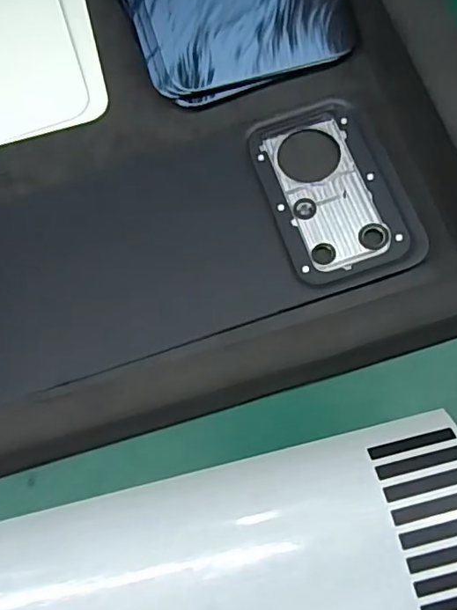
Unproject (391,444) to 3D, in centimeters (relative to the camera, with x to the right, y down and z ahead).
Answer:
(5.6, 4.8, 17.8)

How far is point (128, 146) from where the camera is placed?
0.670ft

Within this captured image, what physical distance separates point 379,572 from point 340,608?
17 millimetres

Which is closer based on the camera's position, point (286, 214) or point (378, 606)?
point (378, 606)

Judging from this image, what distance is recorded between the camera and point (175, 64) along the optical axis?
0.199 meters

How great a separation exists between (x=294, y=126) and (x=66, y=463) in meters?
0.149

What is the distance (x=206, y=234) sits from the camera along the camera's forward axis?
0.615 ft

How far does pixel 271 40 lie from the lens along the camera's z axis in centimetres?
20.4

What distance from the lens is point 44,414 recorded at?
0.142 m

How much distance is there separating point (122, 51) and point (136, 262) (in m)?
0.094

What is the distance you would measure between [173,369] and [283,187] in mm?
83

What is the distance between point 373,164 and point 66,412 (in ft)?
0.429

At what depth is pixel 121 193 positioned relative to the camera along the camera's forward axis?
19.6 centimetres

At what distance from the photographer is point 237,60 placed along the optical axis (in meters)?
0.202

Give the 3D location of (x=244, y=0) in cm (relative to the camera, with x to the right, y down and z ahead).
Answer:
(0.6, -11.2, 20.5)

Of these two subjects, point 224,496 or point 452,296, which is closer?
point 452,296

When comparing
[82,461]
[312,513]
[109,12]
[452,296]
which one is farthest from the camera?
[109,12]

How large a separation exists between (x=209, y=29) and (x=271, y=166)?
5.7 cm

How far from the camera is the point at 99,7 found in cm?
23.1

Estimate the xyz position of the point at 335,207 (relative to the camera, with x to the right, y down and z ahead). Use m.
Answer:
(0.037, -0.033, 0.186)

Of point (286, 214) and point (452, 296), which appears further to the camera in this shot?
point (286, 214)

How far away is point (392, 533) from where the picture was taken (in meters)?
0.162

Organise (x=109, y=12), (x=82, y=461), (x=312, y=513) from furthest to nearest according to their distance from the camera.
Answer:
(x=109, y=12) > (x=82, y=461) > (x=312, y=513)
